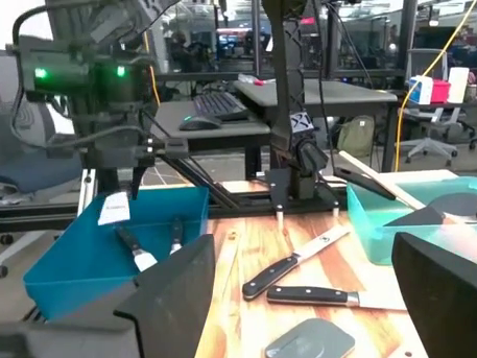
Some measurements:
How much more must the gripper move forward for its fingers to be level with the handle at 284,265?
Options: 242.0 centimetres | 31.3 centimetres | 61.9 centimetres | 122.4 centimetres
31.3 centimetres
Q: in the gripper's frame, how should the end effector translate to align with the handle at 284,265?
Options: left: 0.3 centimetres and down: 21.7 centimetres | left: 0.3 centimetres and up: 21.7 centimetres
left: 0.3 centimetres and down: 21.7 centimetres
